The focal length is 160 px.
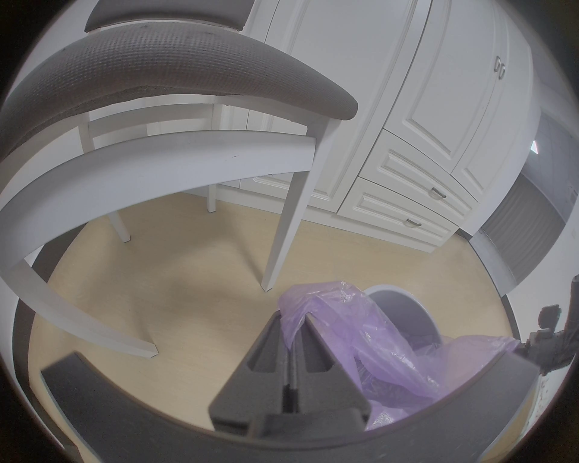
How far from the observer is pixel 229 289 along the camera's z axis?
39.2cm

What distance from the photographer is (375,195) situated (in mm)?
553

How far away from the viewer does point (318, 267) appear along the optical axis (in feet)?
1.724

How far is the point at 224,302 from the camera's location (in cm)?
36.3

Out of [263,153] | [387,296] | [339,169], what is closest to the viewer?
[263,153]

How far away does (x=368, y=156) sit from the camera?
1.494 feet

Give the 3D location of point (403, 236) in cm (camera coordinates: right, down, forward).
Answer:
(60.0, 2.3, 71.4)

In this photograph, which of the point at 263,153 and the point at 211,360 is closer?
the point at 263,153

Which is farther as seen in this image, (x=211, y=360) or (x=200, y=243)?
(x=200, y=243)

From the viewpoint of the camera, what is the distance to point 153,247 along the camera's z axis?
396 mm

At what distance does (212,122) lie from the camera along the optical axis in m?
0.341

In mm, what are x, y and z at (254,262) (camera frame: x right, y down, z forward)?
(-108, 95, 474)

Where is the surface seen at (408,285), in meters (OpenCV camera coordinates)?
(0.529, 0.237, 0.567)

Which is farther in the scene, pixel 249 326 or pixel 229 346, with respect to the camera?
pixel 249 326

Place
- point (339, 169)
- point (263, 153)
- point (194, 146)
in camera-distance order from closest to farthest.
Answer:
1. point (194, 146)
2. point (263, 153)
3. point (339, 169)

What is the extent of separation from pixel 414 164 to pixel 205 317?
2.637ft

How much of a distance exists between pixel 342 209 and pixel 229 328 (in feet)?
1.858

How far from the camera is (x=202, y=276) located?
0.393 meters

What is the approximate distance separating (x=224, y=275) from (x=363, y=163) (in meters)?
0.567

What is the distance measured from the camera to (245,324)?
340 millimetres

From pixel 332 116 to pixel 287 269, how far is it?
436 mm

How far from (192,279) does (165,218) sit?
0.283 metres

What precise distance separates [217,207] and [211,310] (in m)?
0.400
